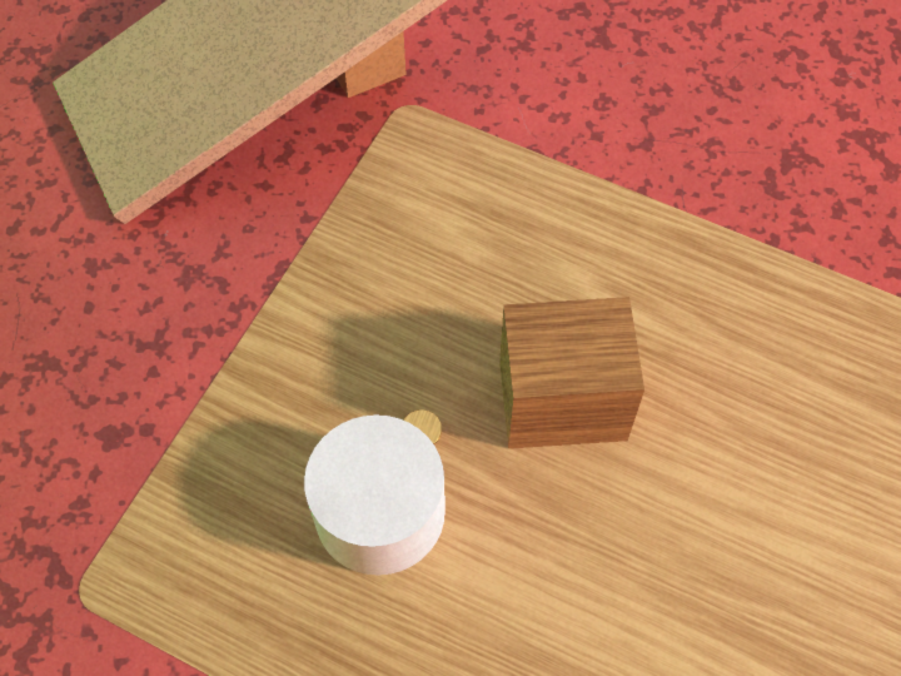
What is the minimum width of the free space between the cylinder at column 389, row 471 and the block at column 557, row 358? Approximately 3.5 centimetres.
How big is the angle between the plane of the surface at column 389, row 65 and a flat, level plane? Approximately 90 deg.
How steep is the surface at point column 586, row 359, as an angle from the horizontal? Approximately 0 deg.
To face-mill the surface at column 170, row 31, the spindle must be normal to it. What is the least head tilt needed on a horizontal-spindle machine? Approximately 70 deg.
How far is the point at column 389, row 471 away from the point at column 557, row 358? Approximately 8.2 centimetres.
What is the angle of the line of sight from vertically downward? Approximately 28 deg.
